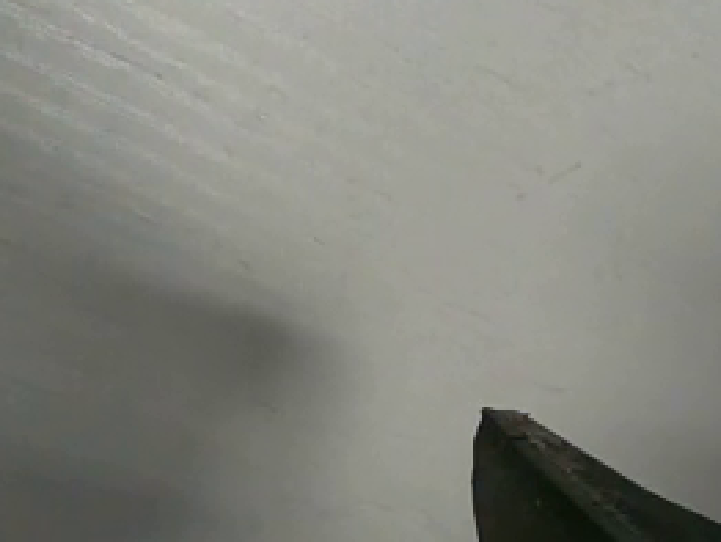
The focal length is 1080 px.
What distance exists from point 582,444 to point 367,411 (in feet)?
0.159

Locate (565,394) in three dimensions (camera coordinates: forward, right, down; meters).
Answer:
(0.217, 0.039, 0.024)

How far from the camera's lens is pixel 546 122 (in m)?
0.193

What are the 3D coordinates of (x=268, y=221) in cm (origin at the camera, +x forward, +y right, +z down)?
(18.2, -1.6, -0.8)

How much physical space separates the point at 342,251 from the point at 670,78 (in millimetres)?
65

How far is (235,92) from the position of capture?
171 mm

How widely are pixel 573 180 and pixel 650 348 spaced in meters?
0.042

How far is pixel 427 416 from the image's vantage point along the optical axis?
208 millimetres

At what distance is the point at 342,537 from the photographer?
213 millimetres

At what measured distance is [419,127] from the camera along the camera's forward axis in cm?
18.5

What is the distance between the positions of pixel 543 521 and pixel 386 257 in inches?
3.11

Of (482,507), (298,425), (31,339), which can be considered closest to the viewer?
(482,507)

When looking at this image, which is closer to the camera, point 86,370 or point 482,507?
point 482,507

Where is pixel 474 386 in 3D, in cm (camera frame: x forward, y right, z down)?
(20.9, 2.1, 2.2)

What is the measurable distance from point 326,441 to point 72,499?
0.158ft

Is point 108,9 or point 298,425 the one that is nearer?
point 108,9

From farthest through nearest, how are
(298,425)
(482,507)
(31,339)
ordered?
1. (298,425)
2. (31,339)
3. (482,507)

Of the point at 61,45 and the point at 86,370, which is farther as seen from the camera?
the point at 86,370

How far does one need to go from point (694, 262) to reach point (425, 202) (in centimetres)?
5.9

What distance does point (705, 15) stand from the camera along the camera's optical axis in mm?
195

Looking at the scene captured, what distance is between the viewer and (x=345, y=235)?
18.8cm

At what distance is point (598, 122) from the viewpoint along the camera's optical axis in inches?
7.73

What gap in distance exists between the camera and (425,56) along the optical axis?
7.09 inches
